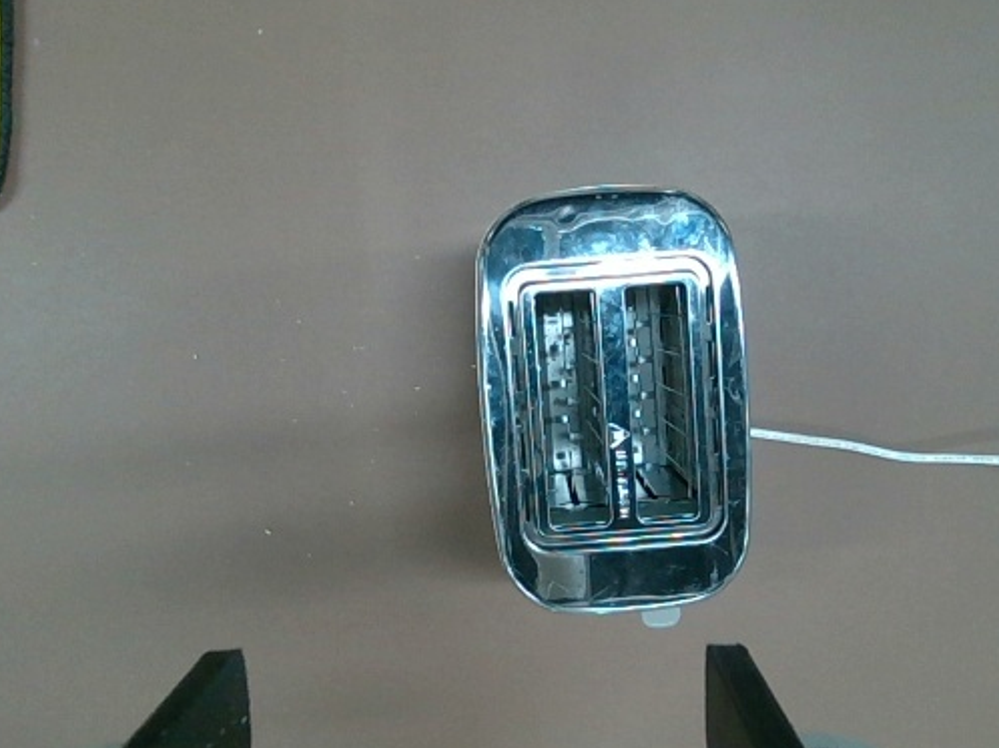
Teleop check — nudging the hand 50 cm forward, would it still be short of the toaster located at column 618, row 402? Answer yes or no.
No
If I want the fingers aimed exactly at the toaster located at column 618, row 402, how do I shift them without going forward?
Aiming the tool tip at the toaster located at column 618, row 402 without moving forward requires 6.5 cm right and 1.3 cm up.
